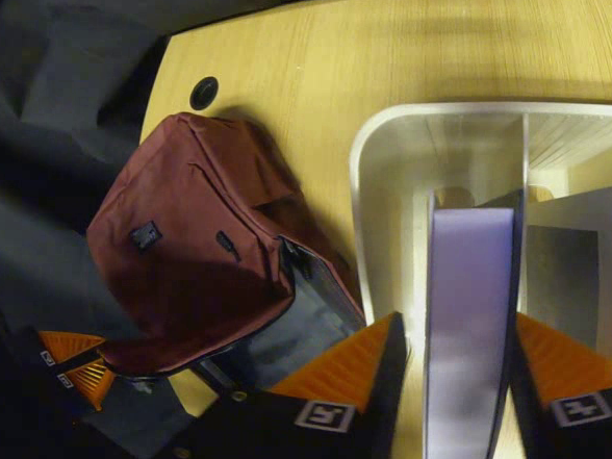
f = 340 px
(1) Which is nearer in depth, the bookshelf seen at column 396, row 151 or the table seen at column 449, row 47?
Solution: That's the bookshelf.
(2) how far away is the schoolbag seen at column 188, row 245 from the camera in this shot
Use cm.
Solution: 33.6 cm, roughly.
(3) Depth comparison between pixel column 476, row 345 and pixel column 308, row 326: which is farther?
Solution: Pixel column 308, row 326.
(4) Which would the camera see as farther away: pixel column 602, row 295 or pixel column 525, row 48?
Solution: Pixel column 525, row 48 is deeper.
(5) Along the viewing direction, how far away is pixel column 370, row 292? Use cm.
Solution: The depth is 18.6 cm.
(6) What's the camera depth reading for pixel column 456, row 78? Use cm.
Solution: Around 29.1 cm.
